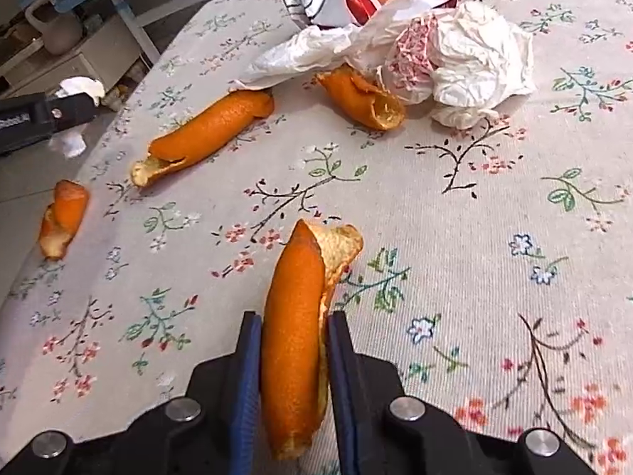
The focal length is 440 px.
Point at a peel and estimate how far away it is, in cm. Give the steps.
Pixel: (202, 135)
Edges: (131, 178), (269, 93)
Apparent span = sqrt((269 - 131)**2 + (178 - 93)**2) = 162 px
True span ~ 9.8 cm
Distance = focal length * true span / apparent span = 440 * 9.8 / 162 = 26.6 cm
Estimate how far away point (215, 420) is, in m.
0.076
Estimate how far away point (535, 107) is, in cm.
18.0
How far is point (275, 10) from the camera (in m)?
0.379
